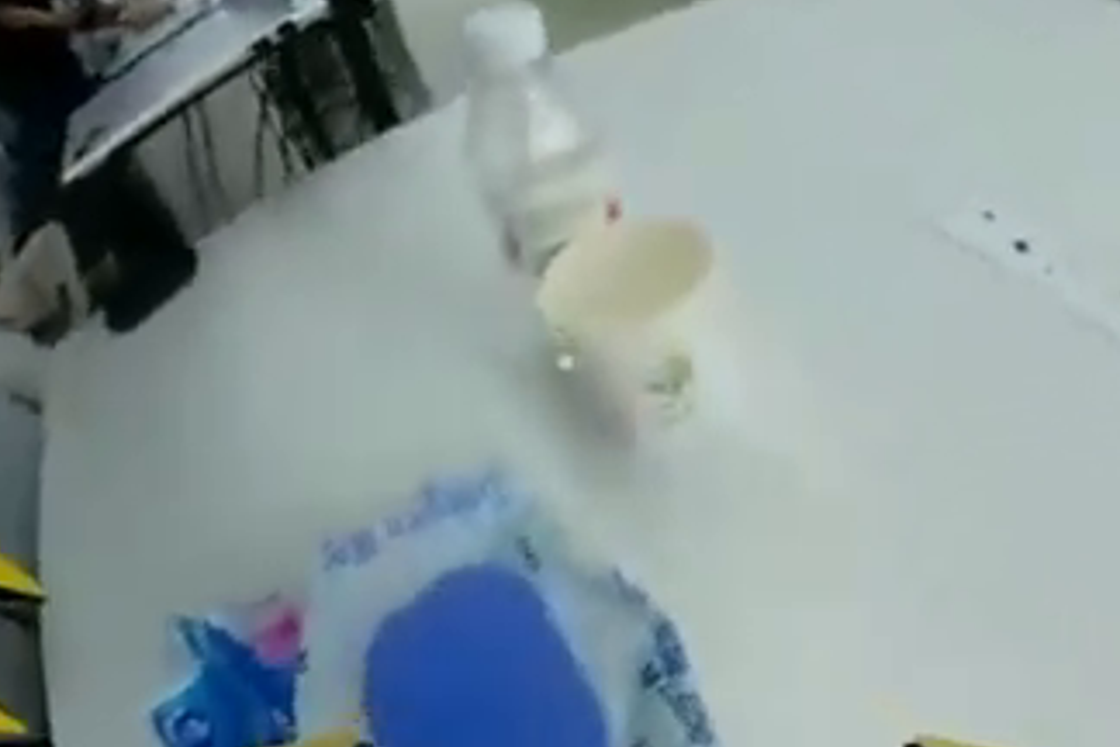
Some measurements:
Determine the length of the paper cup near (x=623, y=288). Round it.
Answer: approx. 8 cm
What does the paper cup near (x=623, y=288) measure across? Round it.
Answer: approx. 6 cm
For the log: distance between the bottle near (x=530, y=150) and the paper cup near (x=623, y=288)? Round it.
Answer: approx. 7 cm
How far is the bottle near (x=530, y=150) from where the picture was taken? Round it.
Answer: approx. 27 cm
